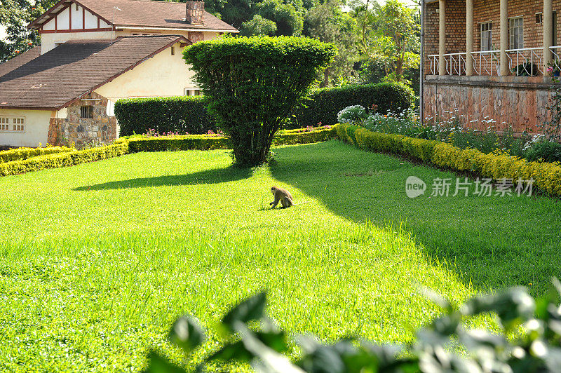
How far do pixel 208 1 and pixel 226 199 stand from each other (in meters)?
43.8

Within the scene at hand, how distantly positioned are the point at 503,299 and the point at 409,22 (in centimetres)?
3930

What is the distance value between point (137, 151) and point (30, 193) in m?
10.6

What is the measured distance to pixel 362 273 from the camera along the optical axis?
6.83 metres

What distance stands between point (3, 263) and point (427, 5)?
67.7 ft

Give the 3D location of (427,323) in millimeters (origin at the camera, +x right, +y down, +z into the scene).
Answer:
(1267, 1182, 5090)

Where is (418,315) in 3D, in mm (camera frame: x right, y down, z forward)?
(1264, 1175, 5387)

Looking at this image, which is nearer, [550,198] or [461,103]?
[550,198]

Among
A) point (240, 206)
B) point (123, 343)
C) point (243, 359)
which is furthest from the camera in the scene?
point (240, 206)

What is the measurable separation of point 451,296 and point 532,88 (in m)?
11.9

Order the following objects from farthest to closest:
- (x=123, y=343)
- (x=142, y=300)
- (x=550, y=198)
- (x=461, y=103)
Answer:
(x=461, y=103), (x=550, y=198), (x=142, y=300), (x=123, y=343)

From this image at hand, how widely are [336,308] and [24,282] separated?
10.6 feet

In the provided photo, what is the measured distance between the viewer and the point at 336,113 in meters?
29.8

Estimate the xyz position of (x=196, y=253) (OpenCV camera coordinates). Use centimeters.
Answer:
(-108, 86, 757)

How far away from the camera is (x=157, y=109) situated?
2817cm

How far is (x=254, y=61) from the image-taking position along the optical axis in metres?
17.2

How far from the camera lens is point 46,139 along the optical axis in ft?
92.5

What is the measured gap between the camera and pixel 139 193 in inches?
572

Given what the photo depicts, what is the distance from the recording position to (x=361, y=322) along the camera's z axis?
518cm

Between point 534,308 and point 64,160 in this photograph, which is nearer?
point 534,308

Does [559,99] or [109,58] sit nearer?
[559,99]

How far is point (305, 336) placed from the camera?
1372mm

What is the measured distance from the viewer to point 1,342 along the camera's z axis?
15.5 ft
